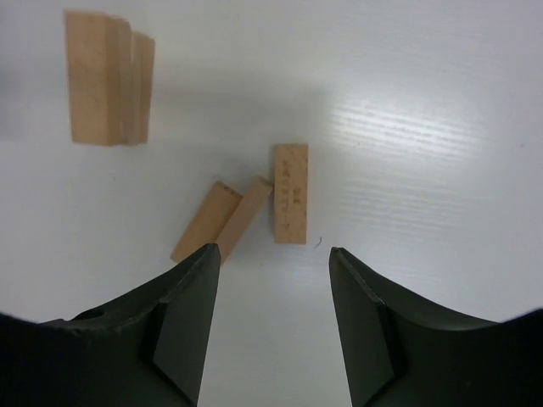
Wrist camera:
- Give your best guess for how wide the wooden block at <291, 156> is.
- 2.3 cm
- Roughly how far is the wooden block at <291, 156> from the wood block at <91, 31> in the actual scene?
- 14.2 cm
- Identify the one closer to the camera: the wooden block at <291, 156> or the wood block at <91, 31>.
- the wood block
